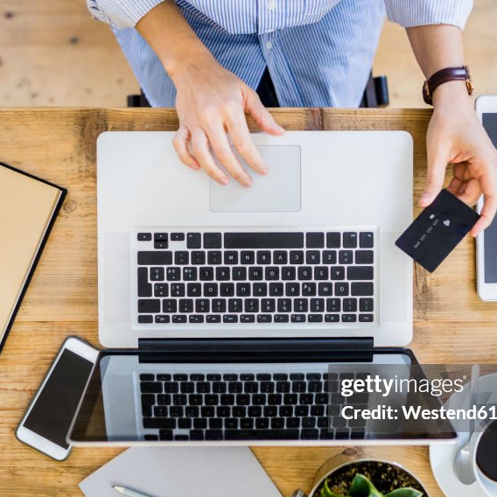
Please tell me the depth of the spot at (467, 370) as seen from the camera. (in meters) 0.789
what depth is the laptop seen at (254, 295) at
(in meters) 0.765
What's the range from the camera to the smartphone seen at (58, 400) (meters)? 0.785
What's the camera depth reading for the laptop keyboard seen at (255, 276) (meters)? 0.765
Find the distance between the white saucer seen at (473, 492) and the camera. (in meters) 0.759
